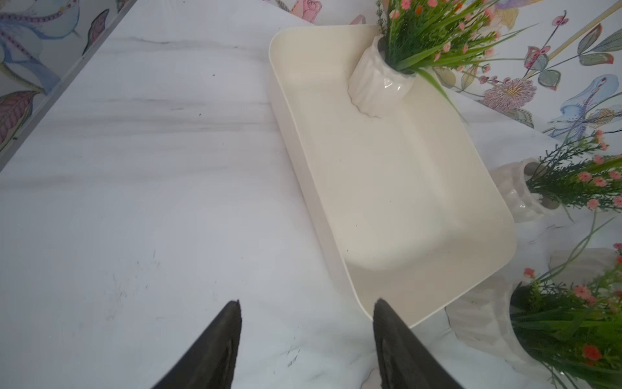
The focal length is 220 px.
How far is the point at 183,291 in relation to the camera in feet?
0.79

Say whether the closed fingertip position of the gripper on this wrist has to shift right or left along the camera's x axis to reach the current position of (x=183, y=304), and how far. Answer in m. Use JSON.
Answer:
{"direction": "left", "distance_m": 0.135}

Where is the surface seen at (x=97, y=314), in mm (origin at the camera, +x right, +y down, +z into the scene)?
(-210, 117, 216)

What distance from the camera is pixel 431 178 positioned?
0.37 meters

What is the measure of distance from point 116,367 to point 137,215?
13.8 cm

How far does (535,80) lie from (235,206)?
1.913 ft

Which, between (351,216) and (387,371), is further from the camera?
(351,216)

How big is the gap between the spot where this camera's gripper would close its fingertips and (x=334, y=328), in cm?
20.7

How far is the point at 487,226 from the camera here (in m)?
0.32

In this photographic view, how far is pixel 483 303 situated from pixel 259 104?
0.39 metres

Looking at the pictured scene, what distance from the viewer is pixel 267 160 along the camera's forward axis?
0.31m

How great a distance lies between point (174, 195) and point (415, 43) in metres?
0.34

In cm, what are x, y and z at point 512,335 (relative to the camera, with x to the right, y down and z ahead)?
(22.6, 15.0, 24.0)

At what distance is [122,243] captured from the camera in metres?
0.24

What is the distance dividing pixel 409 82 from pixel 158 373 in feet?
1.46

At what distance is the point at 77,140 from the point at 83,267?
13.8 centimetres

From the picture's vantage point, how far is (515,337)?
0.24 metres

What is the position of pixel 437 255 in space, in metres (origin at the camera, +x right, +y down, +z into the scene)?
(0.198, 0.094, 0.335)

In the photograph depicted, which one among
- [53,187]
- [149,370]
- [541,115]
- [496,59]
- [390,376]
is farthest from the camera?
[541,115]

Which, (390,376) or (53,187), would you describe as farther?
(53,187)

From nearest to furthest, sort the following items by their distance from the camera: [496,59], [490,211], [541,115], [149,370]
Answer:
[149,370]
[490,211]
[496,59]
[541,115]

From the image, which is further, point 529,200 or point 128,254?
point 529,200

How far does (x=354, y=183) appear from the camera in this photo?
1.091ft

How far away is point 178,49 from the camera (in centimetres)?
32.4

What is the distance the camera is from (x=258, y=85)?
342 millimetres

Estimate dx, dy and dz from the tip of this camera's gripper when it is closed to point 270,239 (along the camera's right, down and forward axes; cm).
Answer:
(-4.9, 0.9, 18.4)

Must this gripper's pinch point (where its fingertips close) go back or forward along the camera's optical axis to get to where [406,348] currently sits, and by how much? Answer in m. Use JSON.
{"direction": "back", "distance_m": 0.028}
